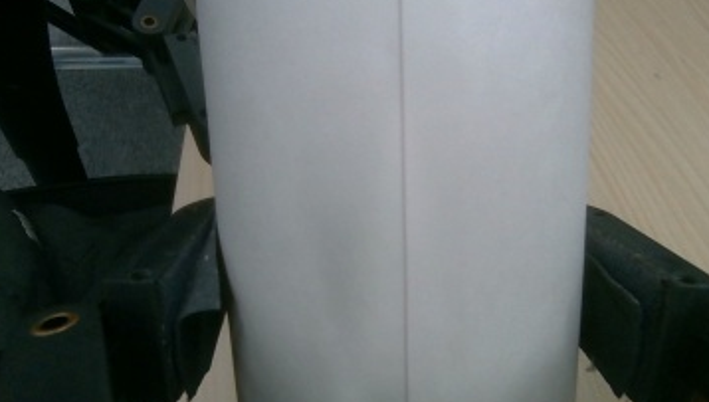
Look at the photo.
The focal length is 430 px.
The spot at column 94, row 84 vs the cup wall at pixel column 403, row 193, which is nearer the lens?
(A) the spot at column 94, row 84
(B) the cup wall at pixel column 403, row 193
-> (B)
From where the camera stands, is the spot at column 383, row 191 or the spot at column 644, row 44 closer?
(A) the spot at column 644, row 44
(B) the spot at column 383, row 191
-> (B)
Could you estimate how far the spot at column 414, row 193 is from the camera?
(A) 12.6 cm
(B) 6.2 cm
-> (B)
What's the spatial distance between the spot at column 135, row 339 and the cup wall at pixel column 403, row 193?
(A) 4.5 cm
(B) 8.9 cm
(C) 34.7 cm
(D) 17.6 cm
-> (A)
